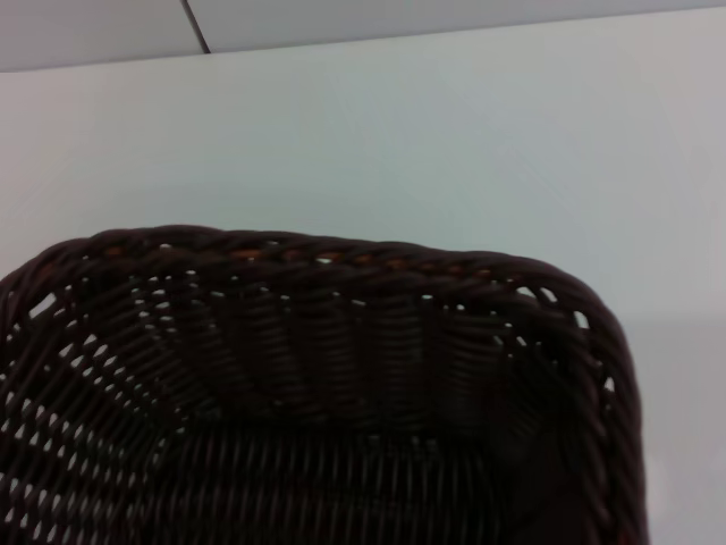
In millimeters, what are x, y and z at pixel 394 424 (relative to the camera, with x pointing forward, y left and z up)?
(268, -9, -58)

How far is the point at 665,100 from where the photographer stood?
0.338 metres

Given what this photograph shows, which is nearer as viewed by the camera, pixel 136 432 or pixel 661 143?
pixel 136 432

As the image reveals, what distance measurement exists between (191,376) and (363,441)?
7.1 centimetres

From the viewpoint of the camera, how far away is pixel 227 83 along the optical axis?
379 millimetres

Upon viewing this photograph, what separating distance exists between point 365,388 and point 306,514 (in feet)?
0.170

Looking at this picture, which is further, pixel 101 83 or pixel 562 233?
pixel 101 83

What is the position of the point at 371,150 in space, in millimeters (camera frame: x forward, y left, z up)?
(345, 0, 62)

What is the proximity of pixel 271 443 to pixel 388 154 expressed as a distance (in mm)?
152

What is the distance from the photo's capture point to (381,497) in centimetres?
25.8

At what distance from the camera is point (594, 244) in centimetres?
30.3

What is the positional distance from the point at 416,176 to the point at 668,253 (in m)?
0.118

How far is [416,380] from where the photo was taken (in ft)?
0.814

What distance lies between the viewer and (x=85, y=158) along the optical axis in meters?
0.364

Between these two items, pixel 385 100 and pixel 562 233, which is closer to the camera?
pixel 562 233

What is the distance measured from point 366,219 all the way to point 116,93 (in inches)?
6.68

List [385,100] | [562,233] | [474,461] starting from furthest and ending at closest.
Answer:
[385,100] > [562,233] > [474,461]

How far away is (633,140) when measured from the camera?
0.328m

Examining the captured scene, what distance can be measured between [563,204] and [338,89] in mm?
136

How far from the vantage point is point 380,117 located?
355 mm

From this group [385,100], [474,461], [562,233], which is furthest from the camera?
[385,100]

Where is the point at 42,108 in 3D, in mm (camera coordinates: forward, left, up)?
(387, 183, 92)

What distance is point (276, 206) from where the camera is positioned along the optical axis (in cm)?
33.5
